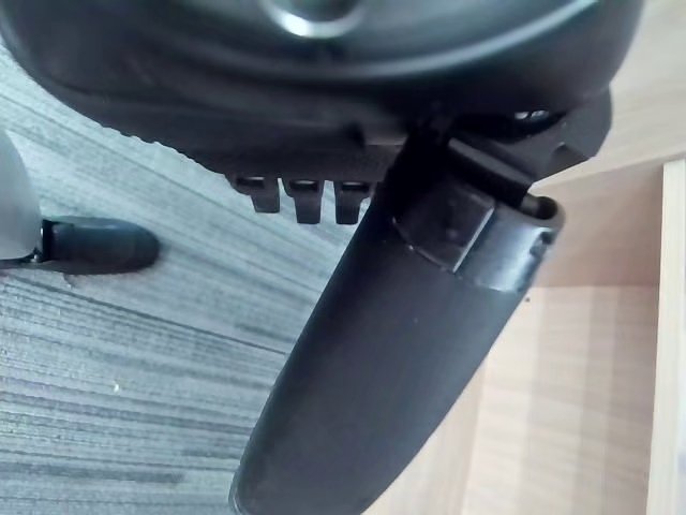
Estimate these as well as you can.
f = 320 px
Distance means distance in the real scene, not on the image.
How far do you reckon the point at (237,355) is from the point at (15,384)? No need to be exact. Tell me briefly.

25 cm

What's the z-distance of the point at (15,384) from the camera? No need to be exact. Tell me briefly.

Looks like 36 cm.

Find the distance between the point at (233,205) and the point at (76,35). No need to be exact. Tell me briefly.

Close to 52 cm.

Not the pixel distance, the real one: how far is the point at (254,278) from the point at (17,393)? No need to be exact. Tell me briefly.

Roughly 31 cm.

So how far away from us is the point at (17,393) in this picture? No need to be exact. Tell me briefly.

Maybe 36 cm.

